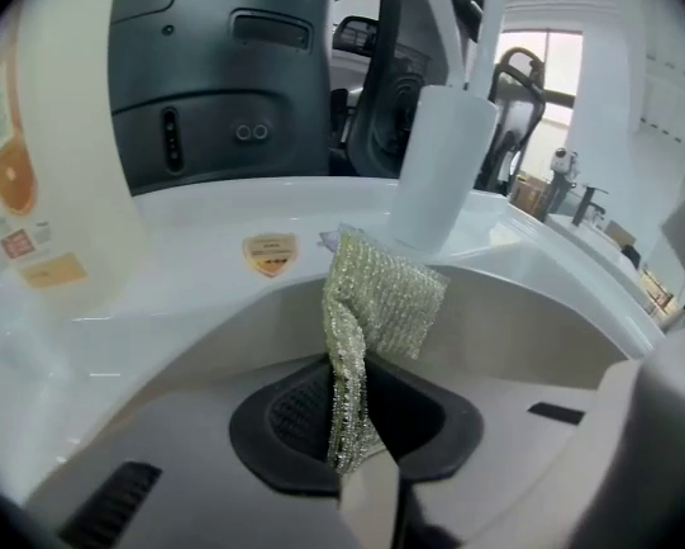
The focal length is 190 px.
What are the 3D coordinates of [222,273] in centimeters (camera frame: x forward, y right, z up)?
(10.7, -7.3, 0.0)

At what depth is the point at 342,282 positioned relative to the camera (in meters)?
0.105

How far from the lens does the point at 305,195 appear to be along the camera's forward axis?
15.7cm

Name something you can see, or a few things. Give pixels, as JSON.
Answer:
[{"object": "silvery mesh scrubber", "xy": [374, 293]}]

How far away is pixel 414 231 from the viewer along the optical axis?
0.451 feet

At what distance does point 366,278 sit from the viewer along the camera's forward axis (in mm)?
109

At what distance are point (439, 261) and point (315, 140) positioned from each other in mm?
319

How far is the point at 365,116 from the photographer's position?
0.408m

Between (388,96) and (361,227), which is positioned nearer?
(361,227)

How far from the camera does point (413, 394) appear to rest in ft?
0.215

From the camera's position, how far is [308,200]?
156mm

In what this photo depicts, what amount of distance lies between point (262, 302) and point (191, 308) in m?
0.043

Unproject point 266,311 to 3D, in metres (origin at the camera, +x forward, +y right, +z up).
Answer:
(0.086, -0.036, -0.017)

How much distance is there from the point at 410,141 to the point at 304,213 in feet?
0.321

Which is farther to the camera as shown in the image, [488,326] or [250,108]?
[250,108]

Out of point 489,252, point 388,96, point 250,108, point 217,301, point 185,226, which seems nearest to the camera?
point 217,301

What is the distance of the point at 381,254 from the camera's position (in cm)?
11.3

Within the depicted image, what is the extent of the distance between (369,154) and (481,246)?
0.418 m
